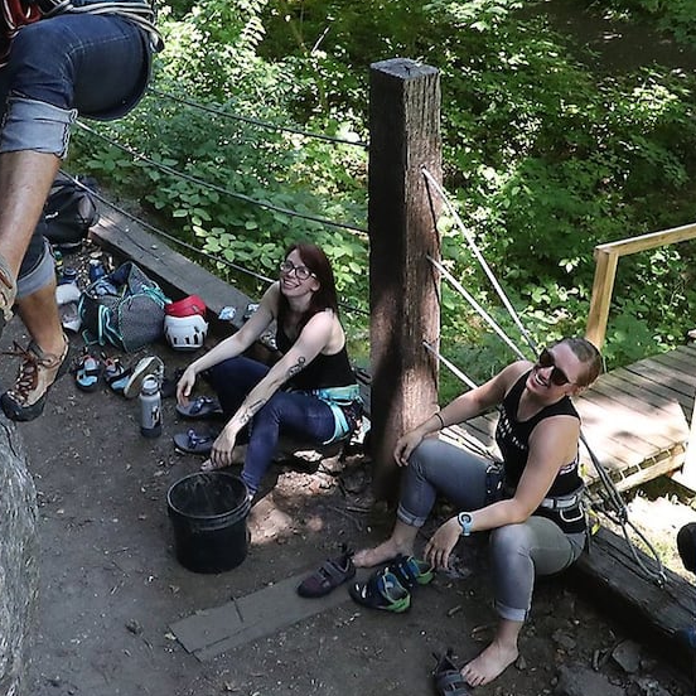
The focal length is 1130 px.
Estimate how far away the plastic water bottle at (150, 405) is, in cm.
546.9
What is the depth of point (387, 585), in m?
4.621
